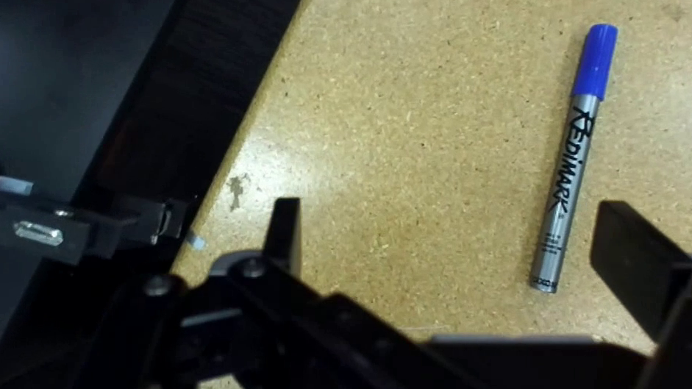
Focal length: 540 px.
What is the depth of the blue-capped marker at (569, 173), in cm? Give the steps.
Real size ≈ 16.6 cm
Endpoints: (543, 291), (604, 24)
Apparent size = √((604 − 543)² + (291 − 24)²) = 274 px
Depth = focal length × real size / apparent size = 540 × 16.6 / 274 = 32.7 cm
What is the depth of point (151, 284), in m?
0.106
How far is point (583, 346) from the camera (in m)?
0.096
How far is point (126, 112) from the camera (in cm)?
25.6
